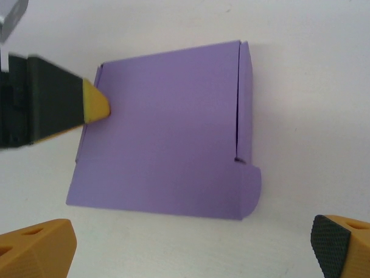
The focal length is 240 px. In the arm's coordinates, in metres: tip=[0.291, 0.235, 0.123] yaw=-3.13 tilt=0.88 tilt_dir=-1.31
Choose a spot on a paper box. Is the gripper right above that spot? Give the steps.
Paper box: at (165, 134)
Going straight down, the gripper lands at: (237, 234)
Gap right in the image ≈ -0.043 m
Gap up in the image ≈ 0.072 m
Image right, in the arm's axes = (cos(yaw), sin(yaw)) = (cos(-3.13), sin(-3.13)) = (-1.000, -0.012)
Image up, in the arm's axes = (-sin(yaw), cos(yaw)) = (0.012, -1.000)
Move = gap right × image right + gap up × image up = -0.043 × (-1.000, -0.012) + 0.072 × (0.012, -1.000) = (0.044, -0.071) m
Target = tip + move = (0.291, 0.235) + (0.044, -0.071) = (0.335, 0.164) m
Distance to move = √(0.044² + (-0.071)²) = 0.084 m
Lined up (within 0.02 m)? 0.084 ≥ 0.02, so no
